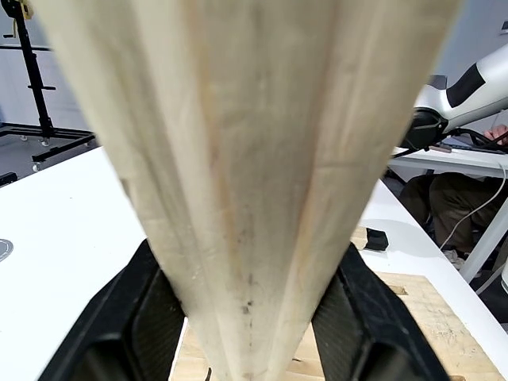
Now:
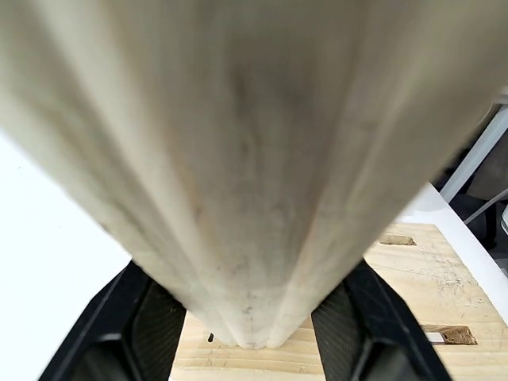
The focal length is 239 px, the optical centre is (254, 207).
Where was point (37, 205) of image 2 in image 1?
[93, 229]
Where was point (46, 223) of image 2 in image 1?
[97, 243]
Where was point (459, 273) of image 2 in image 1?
[452, 323]
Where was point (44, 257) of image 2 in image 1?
[90, 269]
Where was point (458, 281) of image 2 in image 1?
[451, 331]
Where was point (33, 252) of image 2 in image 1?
[83, 264]
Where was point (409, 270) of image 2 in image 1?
hidden
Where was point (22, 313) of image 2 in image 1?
[64, 310]
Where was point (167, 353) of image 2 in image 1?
on the gripper
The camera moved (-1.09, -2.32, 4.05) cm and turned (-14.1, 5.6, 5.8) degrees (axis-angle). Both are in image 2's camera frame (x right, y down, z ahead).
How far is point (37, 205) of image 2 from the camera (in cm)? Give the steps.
Same point in image 1: (93, 229)
Lens distortion: small
With the camera's turn undone = (93, 229) rotated by (14.1, -5.6, -5.8) degrees = (57, 188)
Shift in x = 57 - 37 = 20 px
Pixels from centre = 57 - 254 = -197 px
Depth = (focal length * move right - pixels from centre * move ahead) / shift = (239 * (-1.09) - (-197) * 4.05) / 20 = (-260.51 - (-797.85)) / 20 = 537.34 / 20 = 26.9 cm
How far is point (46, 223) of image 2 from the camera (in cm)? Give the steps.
Same point in image 1: (97, 243)
Lens distortion: small
With the camera's turn undone = (97, 243) rotated by (14.1, -5.6, -5.8) degrees = (66, 202)
Shift in y = 202 - 223 = -21 px
Pixels from centre = 202 - 207 = -5 px
Depth = (focal length * move down - pixels from centre * move ahead) / shift = (239 * (-2.32) - (-5) * 4.05) / (-21) = (-554.48 - (-20.25)) / (-21) = -534.23 / (-21) = 25.4 cm
